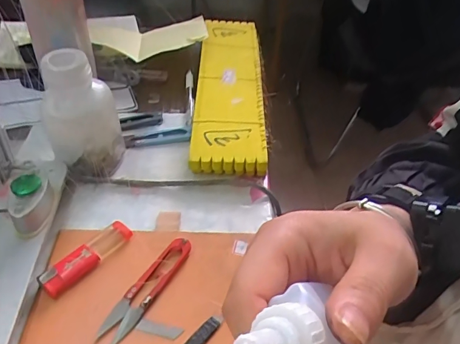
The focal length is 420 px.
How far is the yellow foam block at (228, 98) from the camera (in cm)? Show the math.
Edge pixels: (236, 21), (227, 174)
Physical size ≈ 20.4 cm
Size in the image = √((236 - 227)² + (174 - 21)²) = 153 px
Distance = focal length × physical size / size in the image = 420 × 20.4 / 153 = 56.0 cm
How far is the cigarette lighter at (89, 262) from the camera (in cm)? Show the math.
Edge pixels: (44, 289), (126, 225)
Physical size ≈ 8.7 cm
Size in the image = √((126 - 44)² + (289 - 225)²) = 104 px
Distance = focal length × physical size / size in the image = 420 × 8.7 / 104 = 35.1 cm
